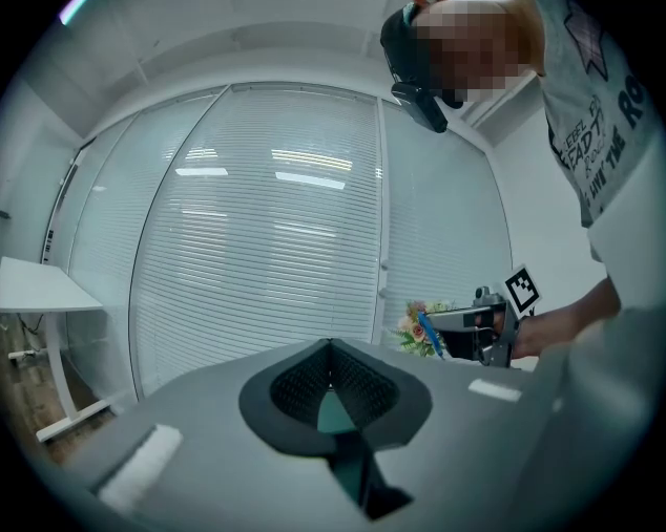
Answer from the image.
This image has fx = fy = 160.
<question>Give me the depth of pixel (363, 245). [millimetres]</question>
<answer>619 mm</answer>
<question>Give me the depth of pixel (398, 146). [millimetres]</question>
<answer>736 mm</answer>
<question>Give me the depth of pixel (215, 312). [millimetres]</question>
<answer>497 mm</answer>
